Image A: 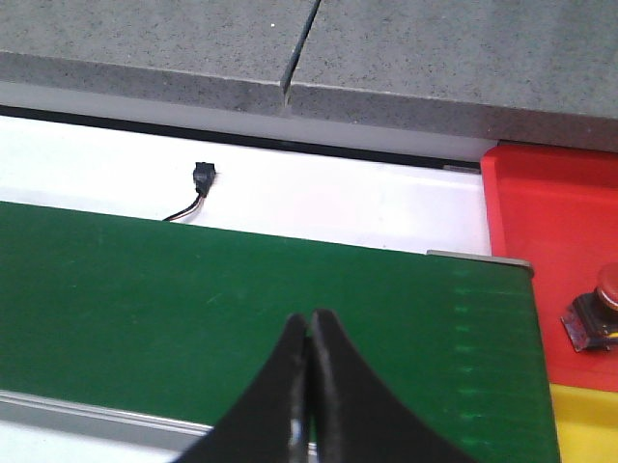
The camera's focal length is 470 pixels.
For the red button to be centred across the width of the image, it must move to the left.
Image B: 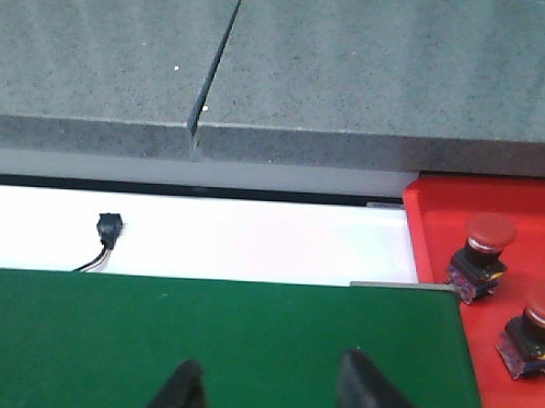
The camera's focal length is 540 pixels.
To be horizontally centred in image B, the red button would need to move left.
